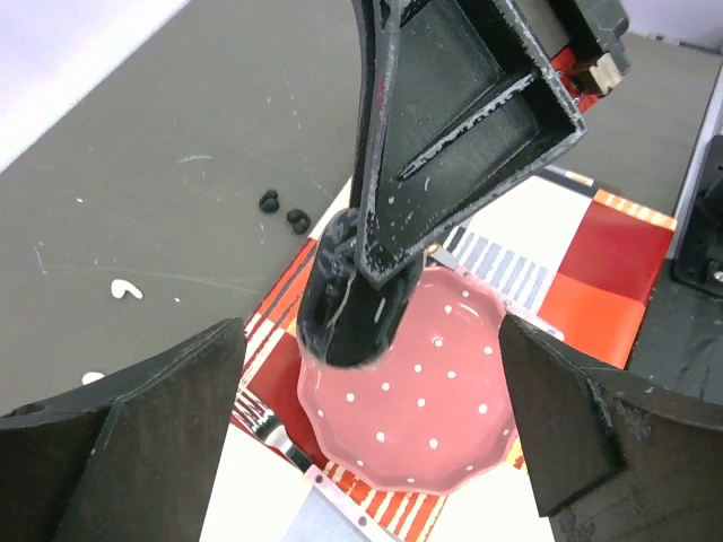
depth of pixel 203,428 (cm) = 11
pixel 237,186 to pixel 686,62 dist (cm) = 57
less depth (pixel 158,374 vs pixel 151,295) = pixel 158,374
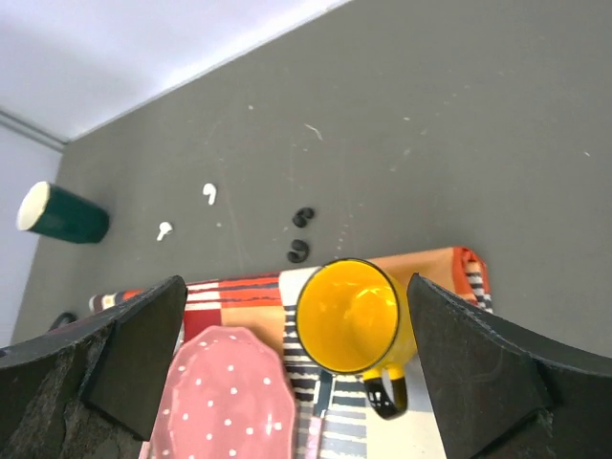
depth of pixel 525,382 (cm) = 7
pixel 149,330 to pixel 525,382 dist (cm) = 10
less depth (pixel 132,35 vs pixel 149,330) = pixel 149,330
